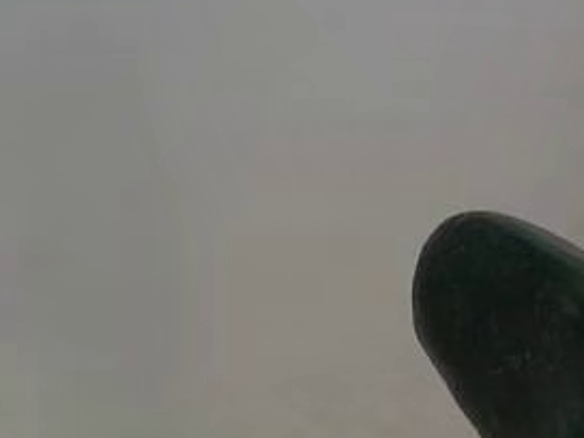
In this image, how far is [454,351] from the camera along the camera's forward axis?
103mm

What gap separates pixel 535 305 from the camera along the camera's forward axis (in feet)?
0.286

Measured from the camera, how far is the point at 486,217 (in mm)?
104

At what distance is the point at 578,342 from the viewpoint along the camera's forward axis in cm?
8.0
